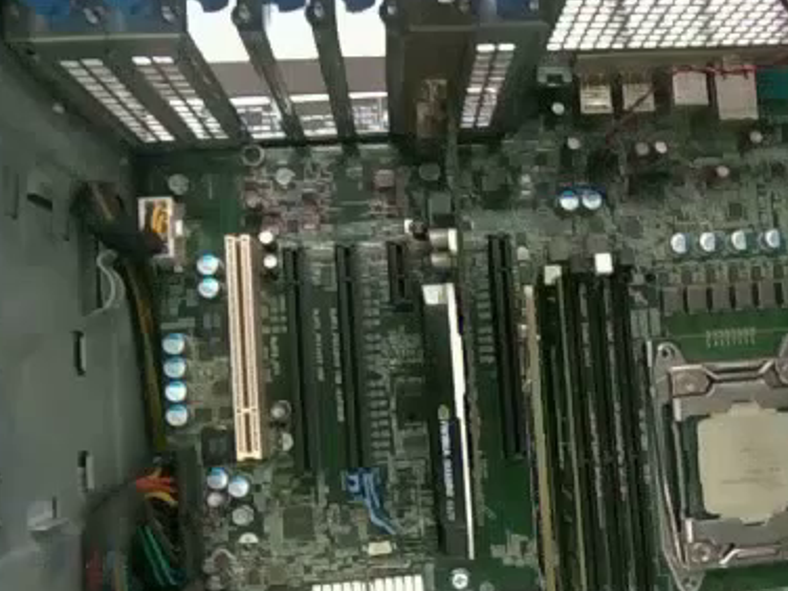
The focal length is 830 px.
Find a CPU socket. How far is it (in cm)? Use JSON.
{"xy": [745, 466], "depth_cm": 33.7}
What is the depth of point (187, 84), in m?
0.262
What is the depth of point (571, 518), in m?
0.330
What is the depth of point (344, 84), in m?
0.277
